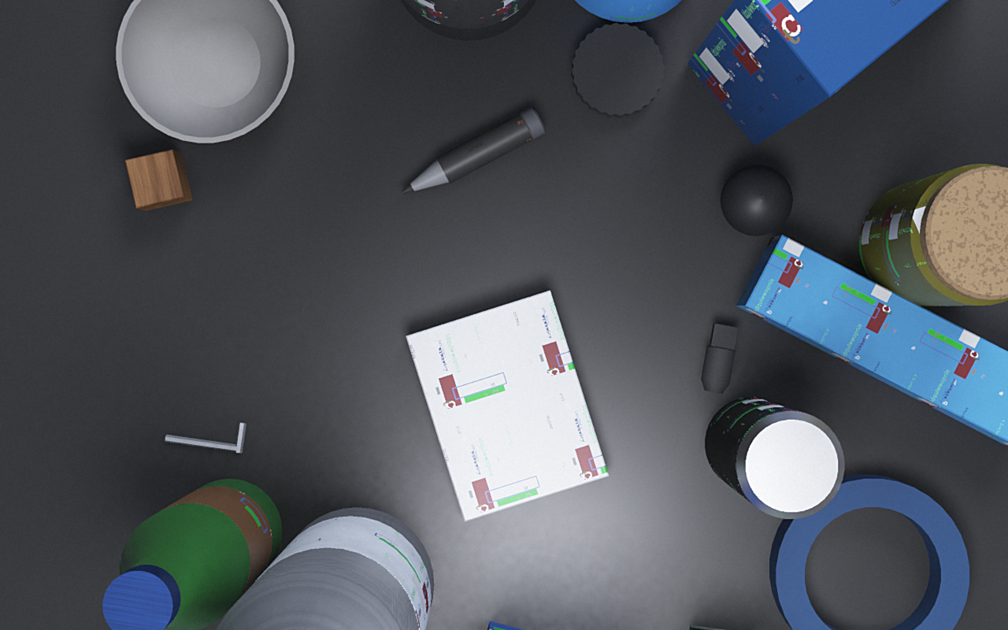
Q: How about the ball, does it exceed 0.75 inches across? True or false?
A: true
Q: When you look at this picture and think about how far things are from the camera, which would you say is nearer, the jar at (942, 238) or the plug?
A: the jar
